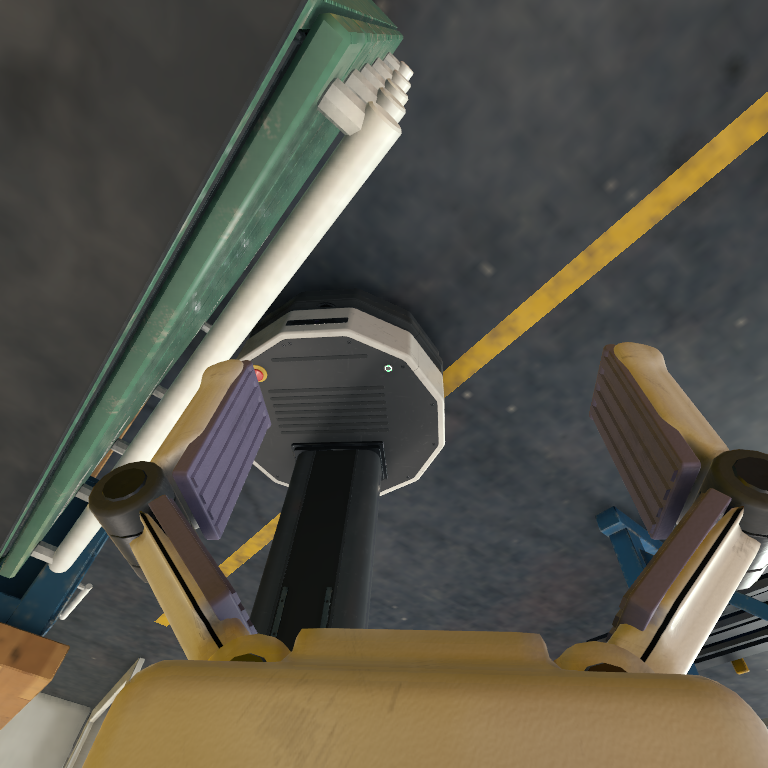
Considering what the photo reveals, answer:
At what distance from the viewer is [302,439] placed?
1190 mm

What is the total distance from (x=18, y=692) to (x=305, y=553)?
0.466 metres

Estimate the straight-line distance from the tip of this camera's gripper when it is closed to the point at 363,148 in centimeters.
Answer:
15.6

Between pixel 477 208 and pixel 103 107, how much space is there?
97.7 cm

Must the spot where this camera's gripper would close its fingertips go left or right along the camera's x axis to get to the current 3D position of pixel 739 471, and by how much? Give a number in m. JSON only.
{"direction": "right", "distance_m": 0.053}

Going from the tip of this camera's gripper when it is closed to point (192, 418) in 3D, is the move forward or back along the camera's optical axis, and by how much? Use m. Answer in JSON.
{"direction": "back", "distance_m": 0.024}

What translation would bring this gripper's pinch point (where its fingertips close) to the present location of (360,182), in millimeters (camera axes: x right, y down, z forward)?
(-24, -108, 113)

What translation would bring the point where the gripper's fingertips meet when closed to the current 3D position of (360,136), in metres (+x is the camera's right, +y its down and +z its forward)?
(-0.023, -0.124, 0.096)

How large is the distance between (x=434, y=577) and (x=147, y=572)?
2076 mm

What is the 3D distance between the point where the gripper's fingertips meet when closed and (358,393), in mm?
956

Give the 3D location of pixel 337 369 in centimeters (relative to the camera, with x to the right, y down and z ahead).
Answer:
(-10.5, -3.3, 105.2)

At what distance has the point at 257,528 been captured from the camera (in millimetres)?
1859

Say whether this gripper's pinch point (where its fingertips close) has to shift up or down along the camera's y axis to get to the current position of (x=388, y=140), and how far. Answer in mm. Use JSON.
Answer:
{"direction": "up", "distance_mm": 123}

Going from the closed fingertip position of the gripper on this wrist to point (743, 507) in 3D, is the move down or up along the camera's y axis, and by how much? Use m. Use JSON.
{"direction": "down", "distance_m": 0.021}

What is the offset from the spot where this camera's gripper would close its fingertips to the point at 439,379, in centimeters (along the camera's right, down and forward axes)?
(12.4, -1.1, 99.2)

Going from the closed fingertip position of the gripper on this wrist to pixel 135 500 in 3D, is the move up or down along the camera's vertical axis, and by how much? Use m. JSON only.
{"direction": "down", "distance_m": 0.023}

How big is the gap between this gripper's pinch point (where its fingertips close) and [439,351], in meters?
1.182

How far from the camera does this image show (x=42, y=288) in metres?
0.248

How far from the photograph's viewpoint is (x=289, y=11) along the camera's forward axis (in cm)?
17.2

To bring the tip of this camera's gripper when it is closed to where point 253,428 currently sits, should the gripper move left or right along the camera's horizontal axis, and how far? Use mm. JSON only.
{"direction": "left", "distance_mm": 48}
